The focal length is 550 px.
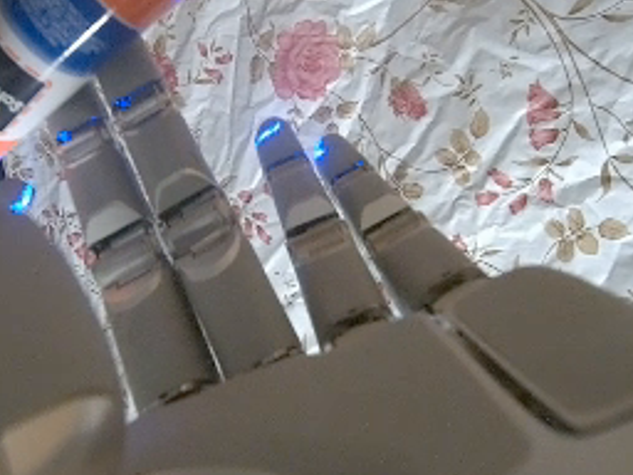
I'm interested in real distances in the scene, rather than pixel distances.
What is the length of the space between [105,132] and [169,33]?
57.7cm

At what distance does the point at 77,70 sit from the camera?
113 millimetres

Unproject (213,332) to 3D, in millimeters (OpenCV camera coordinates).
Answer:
(-20, 17, 106)

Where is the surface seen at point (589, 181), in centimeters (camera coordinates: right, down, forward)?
(24.4, -4.8, 53.0)

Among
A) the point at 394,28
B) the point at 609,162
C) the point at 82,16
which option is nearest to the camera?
the point at 82,16

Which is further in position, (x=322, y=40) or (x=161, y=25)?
(x=161, y=25)

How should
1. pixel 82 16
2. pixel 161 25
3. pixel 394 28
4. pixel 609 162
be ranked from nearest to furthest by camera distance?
pixel 82 16
pixel 609 162
pixel 394 28
pixel 161 25

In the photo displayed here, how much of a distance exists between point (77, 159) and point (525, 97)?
0.490 metres

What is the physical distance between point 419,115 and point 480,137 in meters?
0.064

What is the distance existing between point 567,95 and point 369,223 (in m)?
0.460

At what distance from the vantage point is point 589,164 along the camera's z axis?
0.527 meters

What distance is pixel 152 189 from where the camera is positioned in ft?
0.392

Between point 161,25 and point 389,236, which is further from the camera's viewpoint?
point 161,25

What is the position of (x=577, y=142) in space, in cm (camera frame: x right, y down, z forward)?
(23.1, -8.0, 52.5)

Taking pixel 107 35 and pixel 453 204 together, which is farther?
pixel 453 204

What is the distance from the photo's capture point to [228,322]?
0.106m

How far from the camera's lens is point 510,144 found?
545 millimetres

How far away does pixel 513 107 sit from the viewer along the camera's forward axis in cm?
53.7

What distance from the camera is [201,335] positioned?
10.8 cm

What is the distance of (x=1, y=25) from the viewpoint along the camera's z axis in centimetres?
10.5

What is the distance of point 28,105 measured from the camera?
114 mm

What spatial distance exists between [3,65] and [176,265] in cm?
5.3
